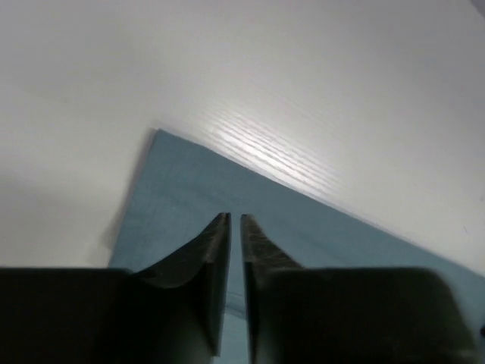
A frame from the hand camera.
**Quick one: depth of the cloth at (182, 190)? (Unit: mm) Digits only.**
266

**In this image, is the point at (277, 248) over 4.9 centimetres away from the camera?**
yes

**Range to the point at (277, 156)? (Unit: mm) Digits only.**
295

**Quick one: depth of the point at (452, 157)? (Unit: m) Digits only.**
0.382

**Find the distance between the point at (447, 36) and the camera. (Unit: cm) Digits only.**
35.9

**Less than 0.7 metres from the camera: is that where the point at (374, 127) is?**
yes

